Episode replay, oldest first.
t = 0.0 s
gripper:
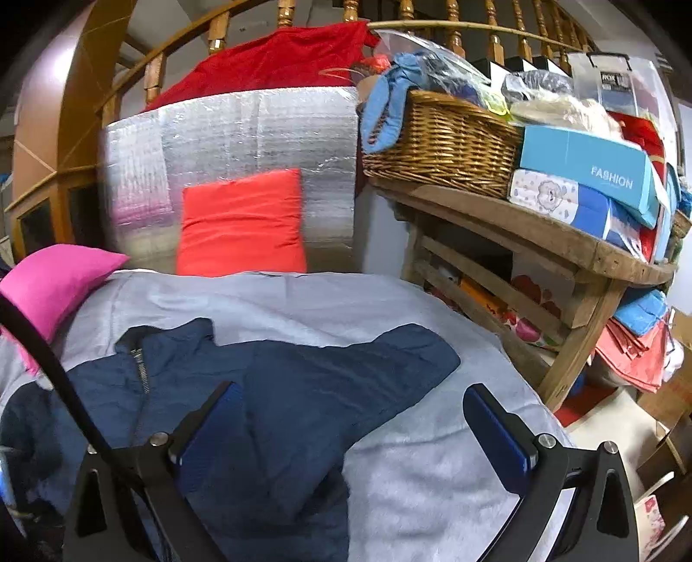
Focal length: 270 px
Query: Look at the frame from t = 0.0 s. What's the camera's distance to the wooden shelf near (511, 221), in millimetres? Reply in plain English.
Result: Roughly 310 mm from the viewpoint.
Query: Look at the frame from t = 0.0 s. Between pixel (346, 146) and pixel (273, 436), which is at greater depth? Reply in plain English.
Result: That would be pixel (346, 146).
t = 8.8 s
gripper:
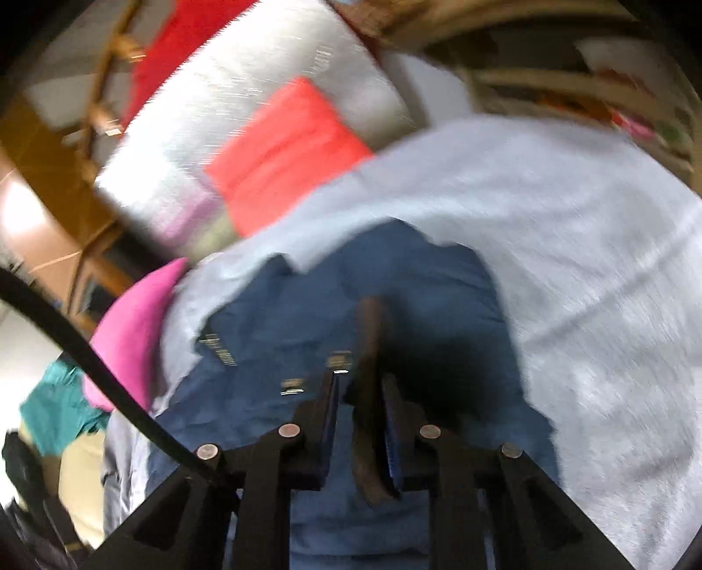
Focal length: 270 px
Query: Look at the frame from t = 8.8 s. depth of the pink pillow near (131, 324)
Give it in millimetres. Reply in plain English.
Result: That's 413 mm.
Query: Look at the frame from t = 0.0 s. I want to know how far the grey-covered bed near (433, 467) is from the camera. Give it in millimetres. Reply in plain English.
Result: The grey-covered bed near (433, 467) sits about 216 mm away.
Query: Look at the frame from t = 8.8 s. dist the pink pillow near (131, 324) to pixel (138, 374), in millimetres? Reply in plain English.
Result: Looks like 105 mm.
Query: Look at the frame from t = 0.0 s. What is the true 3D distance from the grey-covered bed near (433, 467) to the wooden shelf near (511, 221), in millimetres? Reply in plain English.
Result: About 326 mm, straight-line.
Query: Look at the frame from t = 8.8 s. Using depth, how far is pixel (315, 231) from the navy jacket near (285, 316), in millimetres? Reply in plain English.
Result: ~175 mm
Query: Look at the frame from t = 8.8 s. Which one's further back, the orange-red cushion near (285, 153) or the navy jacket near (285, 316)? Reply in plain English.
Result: Probably the orange-red cushion.
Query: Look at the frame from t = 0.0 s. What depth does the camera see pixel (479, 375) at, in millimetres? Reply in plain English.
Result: The camera is 351 mm from pixel (479, 375).
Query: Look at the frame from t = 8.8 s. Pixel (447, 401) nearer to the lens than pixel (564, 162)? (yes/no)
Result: yes
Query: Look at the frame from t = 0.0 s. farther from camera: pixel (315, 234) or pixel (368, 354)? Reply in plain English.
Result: Looks like pixel (315, 234).
